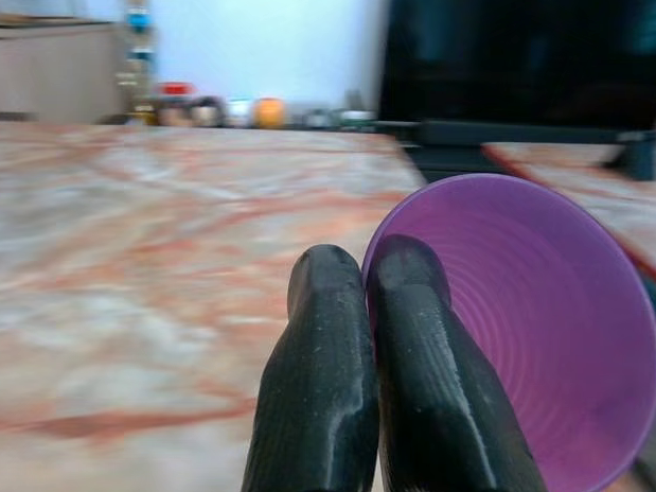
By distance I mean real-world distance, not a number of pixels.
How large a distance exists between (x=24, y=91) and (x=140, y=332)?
82.6 centimetres

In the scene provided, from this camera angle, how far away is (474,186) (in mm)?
110

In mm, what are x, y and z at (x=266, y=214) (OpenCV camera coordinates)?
(-74, -38, 520)

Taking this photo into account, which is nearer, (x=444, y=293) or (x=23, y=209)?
(x=444, y=293)

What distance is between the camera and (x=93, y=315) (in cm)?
33.7

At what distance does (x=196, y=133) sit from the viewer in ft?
2.843

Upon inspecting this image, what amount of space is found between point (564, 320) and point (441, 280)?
0.161ft

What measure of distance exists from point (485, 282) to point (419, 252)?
1.79 inches

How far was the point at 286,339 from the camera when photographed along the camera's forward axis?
6.8cm

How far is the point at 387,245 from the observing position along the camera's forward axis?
0.098 m

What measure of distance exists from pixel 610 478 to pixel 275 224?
43.8cm

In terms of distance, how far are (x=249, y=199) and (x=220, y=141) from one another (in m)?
0.329

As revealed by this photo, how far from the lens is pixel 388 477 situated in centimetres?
6.4

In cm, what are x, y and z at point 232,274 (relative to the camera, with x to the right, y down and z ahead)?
(-8.9, 2.6, 40.3)

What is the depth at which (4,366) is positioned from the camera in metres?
0.288

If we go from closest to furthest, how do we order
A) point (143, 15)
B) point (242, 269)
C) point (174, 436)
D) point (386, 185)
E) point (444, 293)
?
point (444, 293)
point (174, 436)
point (242, 269)
point (386, 185)
point (143, 15)

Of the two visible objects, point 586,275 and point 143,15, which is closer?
point 586,275

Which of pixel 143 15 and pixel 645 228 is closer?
pixel 645 228

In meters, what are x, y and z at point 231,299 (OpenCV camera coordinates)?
(-0.082, 0.046, 0.367)

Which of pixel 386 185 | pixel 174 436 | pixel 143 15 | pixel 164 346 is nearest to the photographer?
pixel 174 436

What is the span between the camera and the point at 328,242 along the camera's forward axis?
18.44 inches

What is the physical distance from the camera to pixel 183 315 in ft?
1.131

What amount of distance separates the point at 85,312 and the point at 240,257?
0.473ft
